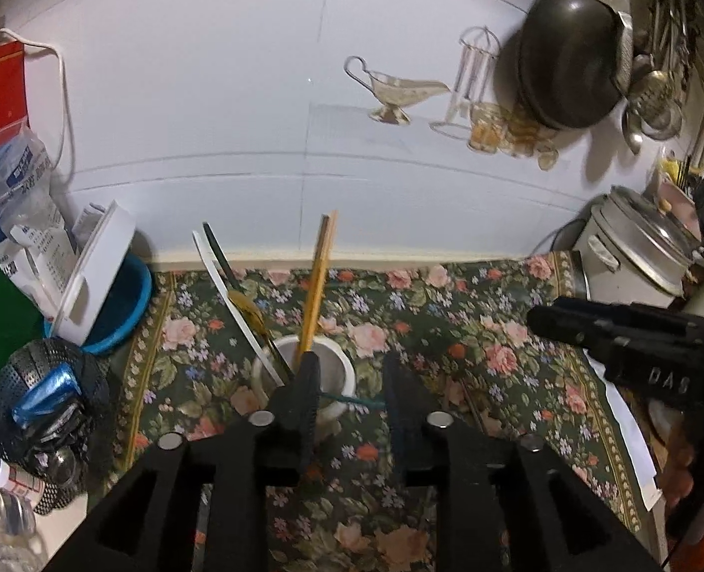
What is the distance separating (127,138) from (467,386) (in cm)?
54.9

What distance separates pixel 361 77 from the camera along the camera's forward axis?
0.29 metres

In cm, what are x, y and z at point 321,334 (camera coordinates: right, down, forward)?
(-4.0, 6.5, 40.2)

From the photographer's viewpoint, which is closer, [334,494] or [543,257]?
[334,494]

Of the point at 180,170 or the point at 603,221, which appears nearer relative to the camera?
the point at 180,170

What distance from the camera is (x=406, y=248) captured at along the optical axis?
48.8 cm

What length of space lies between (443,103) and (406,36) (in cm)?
10.1

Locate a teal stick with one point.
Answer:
(353, 401)

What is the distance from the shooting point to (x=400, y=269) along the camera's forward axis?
496mm

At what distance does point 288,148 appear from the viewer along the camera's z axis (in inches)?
13.45

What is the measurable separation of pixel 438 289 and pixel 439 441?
1.451 ft

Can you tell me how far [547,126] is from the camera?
338 mm

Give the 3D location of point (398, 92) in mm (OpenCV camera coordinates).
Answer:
(55, -230, 309)

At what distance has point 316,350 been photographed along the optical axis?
290 millimetres

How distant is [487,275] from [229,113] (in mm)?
459

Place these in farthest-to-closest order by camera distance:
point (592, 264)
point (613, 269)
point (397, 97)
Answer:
point (592, 264), point (613, 269), point (397, 97)

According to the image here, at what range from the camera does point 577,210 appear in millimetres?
484

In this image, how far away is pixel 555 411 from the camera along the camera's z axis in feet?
1.15

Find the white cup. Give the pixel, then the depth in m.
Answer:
(337, 362), 0.282 m
